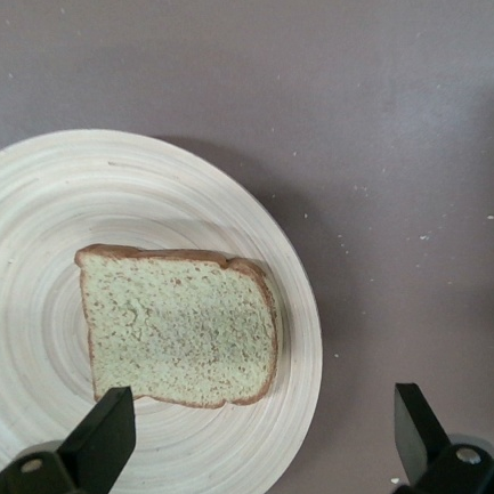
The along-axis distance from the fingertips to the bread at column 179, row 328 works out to 0.14 m.
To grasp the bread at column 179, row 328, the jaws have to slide left.
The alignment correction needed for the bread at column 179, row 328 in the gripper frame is 0.07 m left and 0.02 m down.
